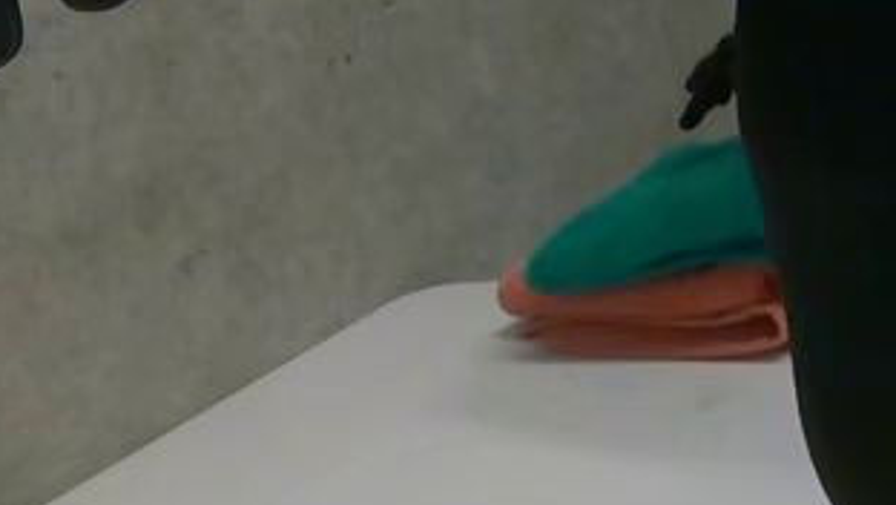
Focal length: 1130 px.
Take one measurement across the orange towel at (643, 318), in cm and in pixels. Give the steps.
Actual size ≈ 4.4 cm
Edges: (643, 285), (643, 357)
Size in the image = 357 - 285 = 72 px
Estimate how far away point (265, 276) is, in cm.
89.8
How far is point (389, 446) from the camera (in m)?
0.672
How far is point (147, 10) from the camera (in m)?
0.808
